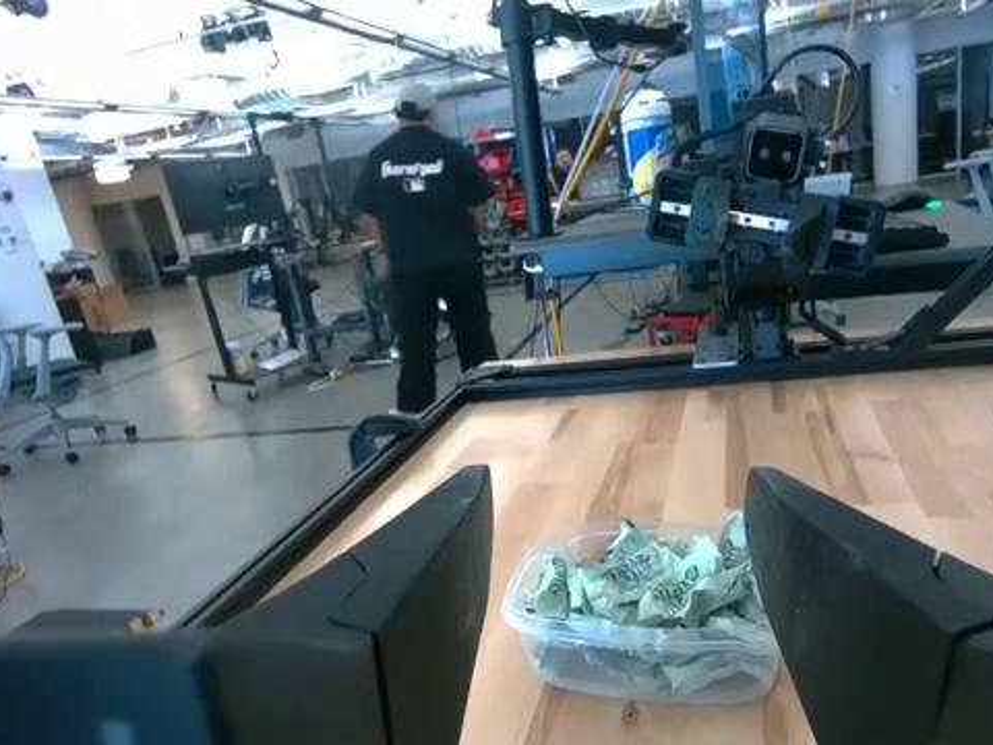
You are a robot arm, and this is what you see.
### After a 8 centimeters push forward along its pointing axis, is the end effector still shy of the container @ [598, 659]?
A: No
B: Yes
B

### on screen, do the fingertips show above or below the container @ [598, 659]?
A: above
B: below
A

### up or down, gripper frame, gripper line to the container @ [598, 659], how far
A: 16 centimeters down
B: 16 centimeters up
A

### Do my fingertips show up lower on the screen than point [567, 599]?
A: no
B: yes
A

